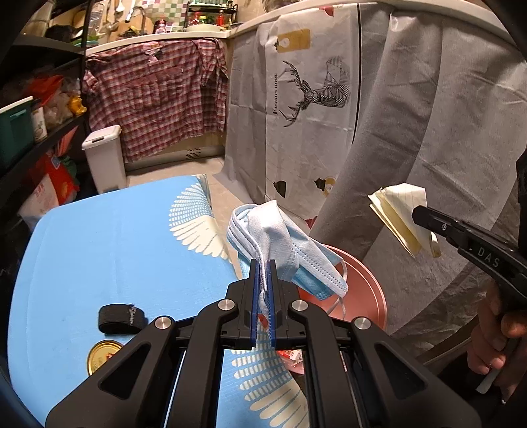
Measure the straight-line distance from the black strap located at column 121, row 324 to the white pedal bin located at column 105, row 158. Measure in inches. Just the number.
35.1
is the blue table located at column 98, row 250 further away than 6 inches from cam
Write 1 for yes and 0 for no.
1
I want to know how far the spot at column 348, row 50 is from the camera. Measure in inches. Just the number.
11.4
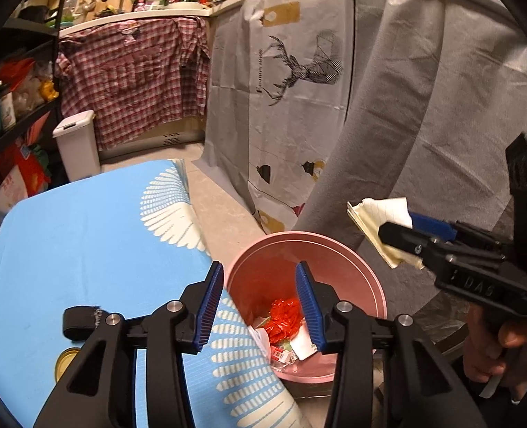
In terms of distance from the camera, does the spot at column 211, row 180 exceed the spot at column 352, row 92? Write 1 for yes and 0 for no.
1
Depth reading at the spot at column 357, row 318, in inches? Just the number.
2.7
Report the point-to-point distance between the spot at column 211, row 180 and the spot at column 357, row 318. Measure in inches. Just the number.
37.3
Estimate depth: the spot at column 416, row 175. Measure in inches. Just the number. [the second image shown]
10.7
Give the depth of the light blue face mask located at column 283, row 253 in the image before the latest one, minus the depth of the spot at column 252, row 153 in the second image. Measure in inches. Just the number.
-19.8
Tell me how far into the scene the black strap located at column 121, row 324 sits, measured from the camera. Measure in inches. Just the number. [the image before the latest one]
6.4
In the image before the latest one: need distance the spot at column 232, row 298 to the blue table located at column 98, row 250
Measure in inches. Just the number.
12.8
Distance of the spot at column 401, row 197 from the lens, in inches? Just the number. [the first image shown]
6.7
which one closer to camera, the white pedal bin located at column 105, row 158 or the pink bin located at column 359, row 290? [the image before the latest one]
pink bin
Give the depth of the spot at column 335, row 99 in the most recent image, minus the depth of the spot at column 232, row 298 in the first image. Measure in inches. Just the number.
11.1
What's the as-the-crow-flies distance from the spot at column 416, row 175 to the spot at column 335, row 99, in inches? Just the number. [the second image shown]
8.5
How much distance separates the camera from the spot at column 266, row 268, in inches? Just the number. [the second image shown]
14.8
